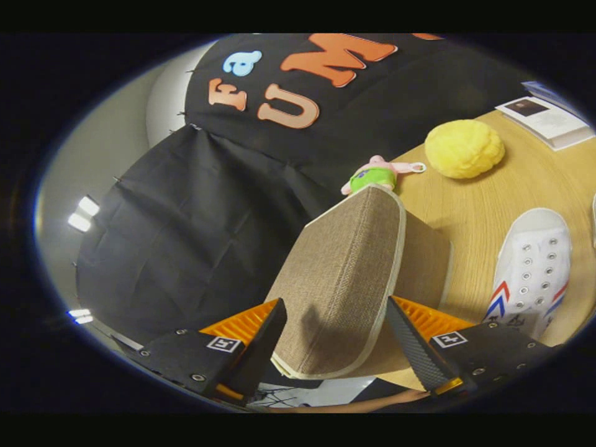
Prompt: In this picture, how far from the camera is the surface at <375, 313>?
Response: approximately 4.9 inches

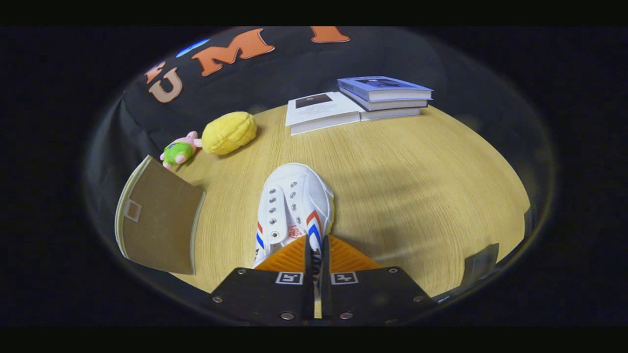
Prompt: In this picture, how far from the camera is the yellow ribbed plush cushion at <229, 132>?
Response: approximately 11.3 inches

